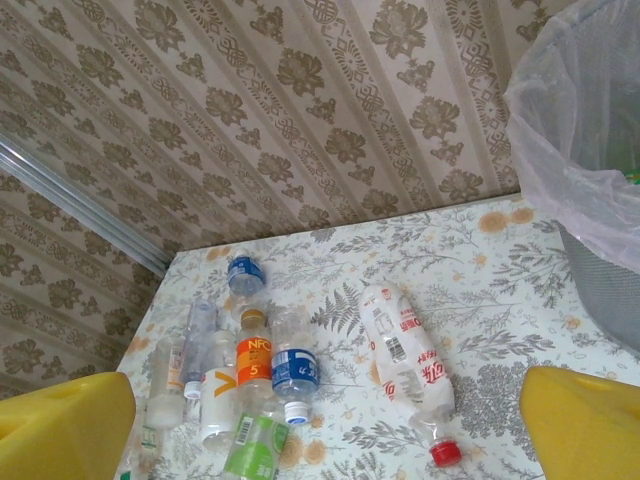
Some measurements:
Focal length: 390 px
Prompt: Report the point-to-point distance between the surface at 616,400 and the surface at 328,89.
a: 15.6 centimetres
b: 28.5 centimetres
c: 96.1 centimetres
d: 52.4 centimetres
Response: d: 52.4 centimetres

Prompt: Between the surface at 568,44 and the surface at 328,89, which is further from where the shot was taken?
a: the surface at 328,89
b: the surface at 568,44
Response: a: the surface at 328,89

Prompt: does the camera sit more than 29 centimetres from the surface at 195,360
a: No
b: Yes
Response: b: Yes

